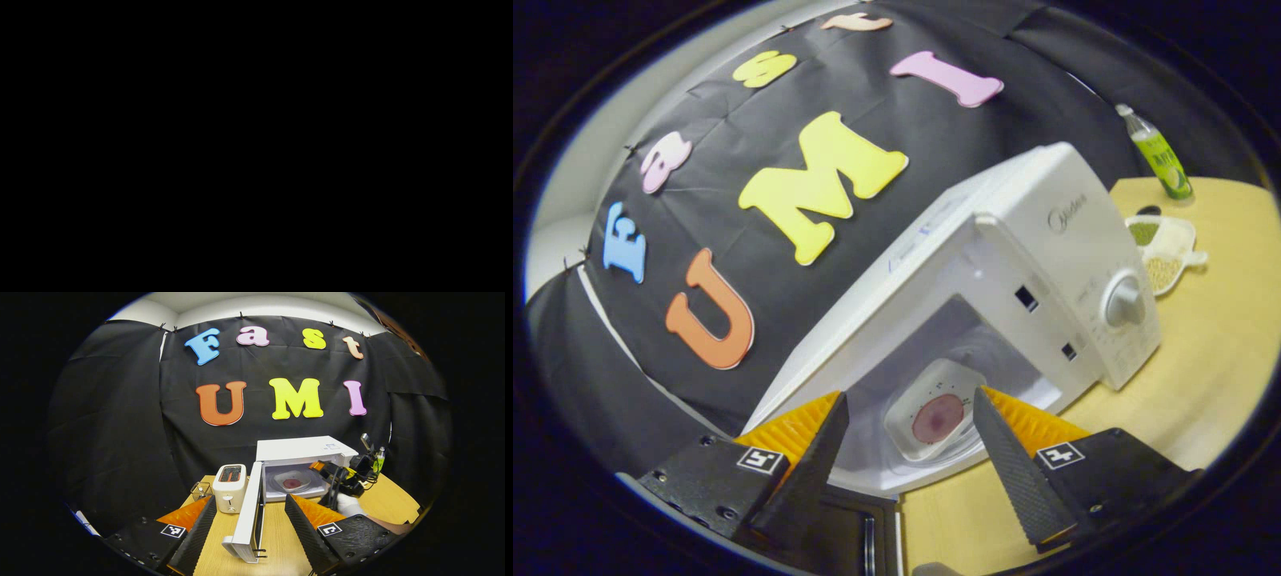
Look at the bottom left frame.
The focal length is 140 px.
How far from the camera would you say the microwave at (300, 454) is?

The camera is 46.5 cm from the microwave at (300, 454).

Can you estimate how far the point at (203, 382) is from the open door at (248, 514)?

Around 82.4 cm, point to point.

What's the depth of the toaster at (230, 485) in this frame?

44.2 cm or so.

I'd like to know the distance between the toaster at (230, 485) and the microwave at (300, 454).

approx 28.0 cm

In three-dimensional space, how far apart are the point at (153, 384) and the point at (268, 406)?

~77.5 cm

